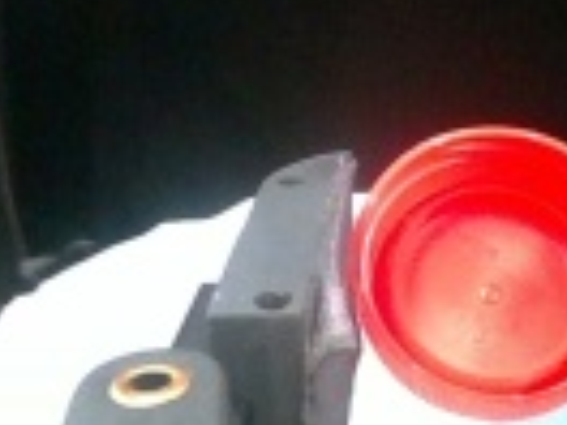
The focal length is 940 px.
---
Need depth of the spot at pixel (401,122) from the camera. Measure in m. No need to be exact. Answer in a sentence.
Measured from the camera, the spot at pixel (401,122) is 1.4 m away.
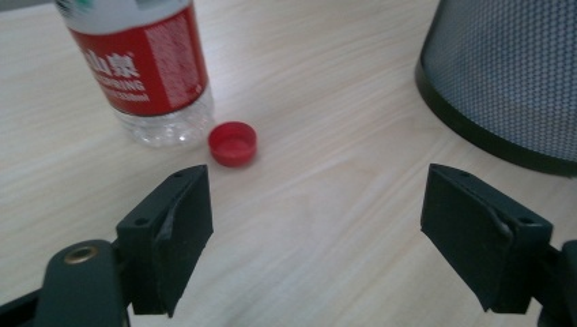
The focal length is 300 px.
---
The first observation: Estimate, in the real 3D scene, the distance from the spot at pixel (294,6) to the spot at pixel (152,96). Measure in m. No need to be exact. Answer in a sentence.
A string stretched from the spot at pixel (294,6) to the spot at pixel (152,96) would measure 0.3 m.
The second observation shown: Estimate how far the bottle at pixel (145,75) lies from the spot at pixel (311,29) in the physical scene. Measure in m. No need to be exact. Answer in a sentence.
The direct distance between the spot at pixel (311,29) and the bottle at pixel (145,75) works out to 0.2 m.
